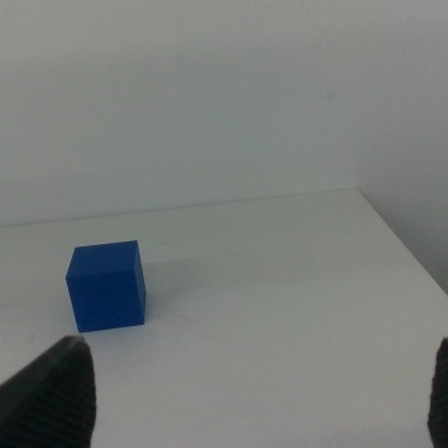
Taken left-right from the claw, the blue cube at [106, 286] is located 10.5 cm left.
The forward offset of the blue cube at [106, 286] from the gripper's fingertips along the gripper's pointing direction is 28.8 cm.
